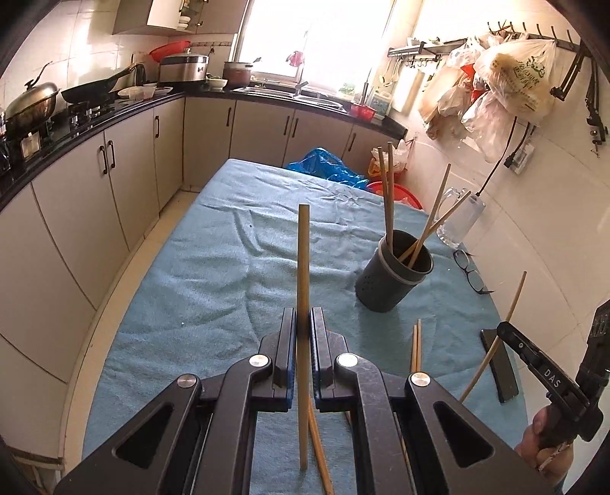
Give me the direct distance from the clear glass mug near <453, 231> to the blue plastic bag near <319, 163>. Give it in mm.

599

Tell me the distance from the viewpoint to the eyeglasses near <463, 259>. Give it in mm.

515

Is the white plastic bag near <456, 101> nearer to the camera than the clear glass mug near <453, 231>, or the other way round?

clear glass mug

